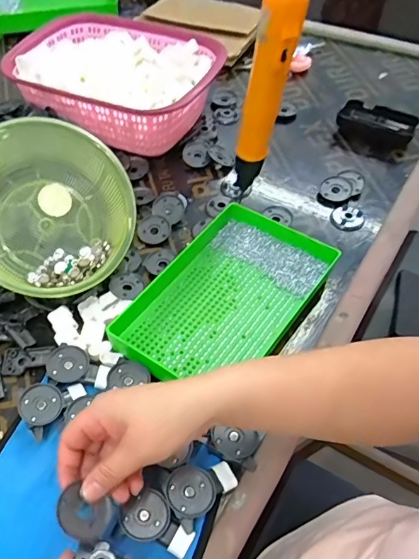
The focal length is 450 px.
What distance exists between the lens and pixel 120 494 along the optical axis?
0.314m

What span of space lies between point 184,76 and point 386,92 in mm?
311

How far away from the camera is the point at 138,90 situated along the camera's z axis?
2.374ft

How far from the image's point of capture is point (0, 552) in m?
0.334

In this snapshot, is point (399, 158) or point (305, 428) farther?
point (399, 158)

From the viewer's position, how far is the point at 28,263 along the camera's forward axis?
1.714 ft

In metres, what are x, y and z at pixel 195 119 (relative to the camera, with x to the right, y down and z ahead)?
(-0.028, -0.229, 0.724)

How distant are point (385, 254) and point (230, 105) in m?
0.360

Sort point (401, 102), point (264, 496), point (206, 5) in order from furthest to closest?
1. point (206, 5)
2. point (401, 102)
3. point (264, 496)

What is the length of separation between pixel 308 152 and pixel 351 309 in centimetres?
30.2

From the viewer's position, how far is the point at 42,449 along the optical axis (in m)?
0.391

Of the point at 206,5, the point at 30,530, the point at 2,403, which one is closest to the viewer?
the point at 30,530

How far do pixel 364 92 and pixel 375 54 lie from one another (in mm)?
120

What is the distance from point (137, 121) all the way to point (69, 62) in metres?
0.174

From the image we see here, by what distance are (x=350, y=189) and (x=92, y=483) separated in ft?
1.711

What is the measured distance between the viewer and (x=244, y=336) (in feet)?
1.608

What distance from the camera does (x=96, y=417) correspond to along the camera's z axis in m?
0.305

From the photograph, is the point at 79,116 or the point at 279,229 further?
the point at 79,116

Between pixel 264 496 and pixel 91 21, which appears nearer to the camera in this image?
pixel 264 496

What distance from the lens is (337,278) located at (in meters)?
0.569

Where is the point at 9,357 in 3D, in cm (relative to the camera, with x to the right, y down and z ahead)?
(-22.3, 8.6, 46.7)

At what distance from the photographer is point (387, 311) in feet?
2.686

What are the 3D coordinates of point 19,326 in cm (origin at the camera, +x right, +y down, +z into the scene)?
(-21.6, 5.4, 48.1)
